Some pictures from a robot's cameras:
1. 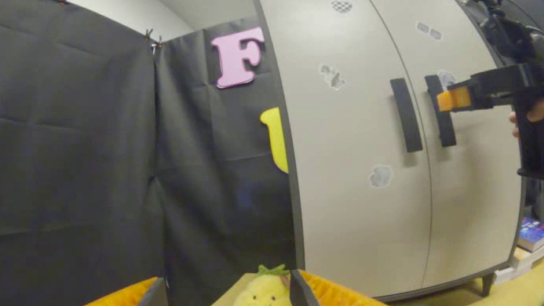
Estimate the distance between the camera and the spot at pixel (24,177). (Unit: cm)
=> 48.0 cm.
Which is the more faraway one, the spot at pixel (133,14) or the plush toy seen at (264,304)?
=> The spot at pixel (133,14).
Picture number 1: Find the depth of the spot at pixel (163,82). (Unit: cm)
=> 119.4 cm.
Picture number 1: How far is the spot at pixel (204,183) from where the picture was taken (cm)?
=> 116.0 cm.
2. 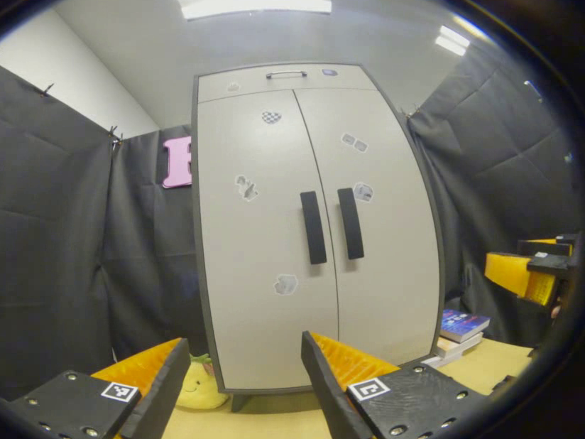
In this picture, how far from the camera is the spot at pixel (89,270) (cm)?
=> 71.8 cm.
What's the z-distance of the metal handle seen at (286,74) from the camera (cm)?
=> 57.1 cm.
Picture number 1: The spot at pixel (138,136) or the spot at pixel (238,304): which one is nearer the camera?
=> The spot at pixel (238,304).
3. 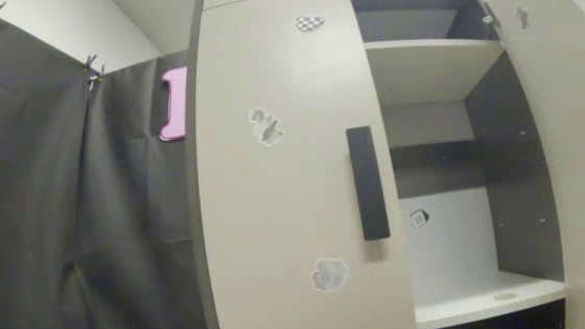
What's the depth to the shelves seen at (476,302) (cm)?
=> 41.9 cm.
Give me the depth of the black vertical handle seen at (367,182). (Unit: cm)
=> 41.0 cm.
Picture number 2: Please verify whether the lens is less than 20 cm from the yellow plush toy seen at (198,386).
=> No.
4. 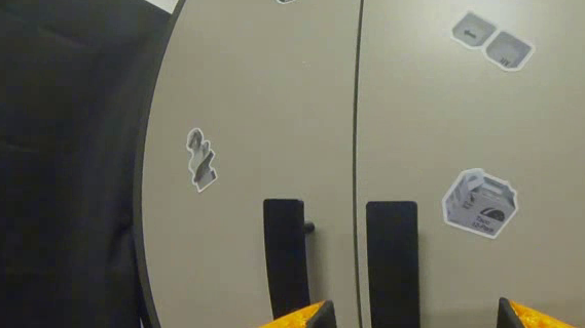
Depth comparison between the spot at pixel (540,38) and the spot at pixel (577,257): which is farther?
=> The spot at pixel (540,38).
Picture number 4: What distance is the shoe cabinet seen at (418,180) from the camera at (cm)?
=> 20.0 cm.
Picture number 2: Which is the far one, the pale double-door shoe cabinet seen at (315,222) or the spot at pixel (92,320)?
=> The spot at pixel (92,320).
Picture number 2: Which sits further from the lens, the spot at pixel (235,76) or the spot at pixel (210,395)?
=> The spot at pixel (235,76).
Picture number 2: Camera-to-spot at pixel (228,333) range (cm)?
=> 42.7 cm.
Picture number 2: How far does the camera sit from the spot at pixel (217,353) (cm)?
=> 41.5 cm.
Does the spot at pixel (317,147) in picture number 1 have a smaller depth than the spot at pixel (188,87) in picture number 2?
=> Yes.
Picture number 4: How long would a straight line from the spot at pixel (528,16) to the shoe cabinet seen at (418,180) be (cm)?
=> 16.3 cm.
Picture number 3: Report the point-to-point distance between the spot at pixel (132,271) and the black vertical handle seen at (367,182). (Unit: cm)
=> 98.4 cm.
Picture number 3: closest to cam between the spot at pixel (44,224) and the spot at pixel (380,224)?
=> The spot at pixel (380,224).
